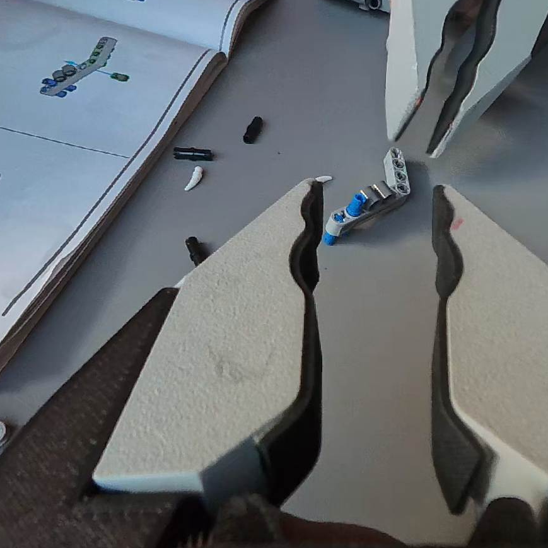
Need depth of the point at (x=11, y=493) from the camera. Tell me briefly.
72 mm.
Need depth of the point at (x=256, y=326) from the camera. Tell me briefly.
89 mm.
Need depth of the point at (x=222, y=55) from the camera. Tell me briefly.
277 mm.
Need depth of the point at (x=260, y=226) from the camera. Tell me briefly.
114 mm.
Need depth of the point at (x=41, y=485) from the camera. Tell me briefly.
72 mm.
